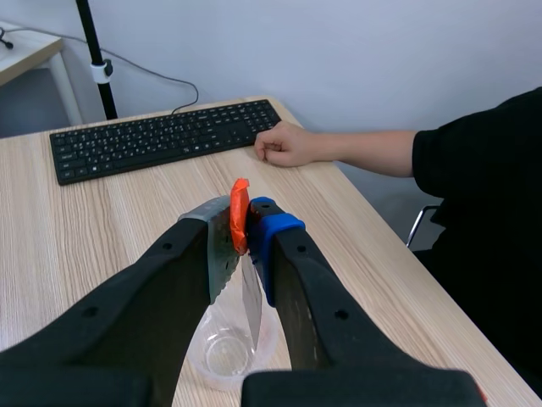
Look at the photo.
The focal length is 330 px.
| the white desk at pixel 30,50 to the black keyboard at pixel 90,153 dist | 16.3 inches |
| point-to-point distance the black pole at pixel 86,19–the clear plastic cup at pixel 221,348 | 22.4 inches |
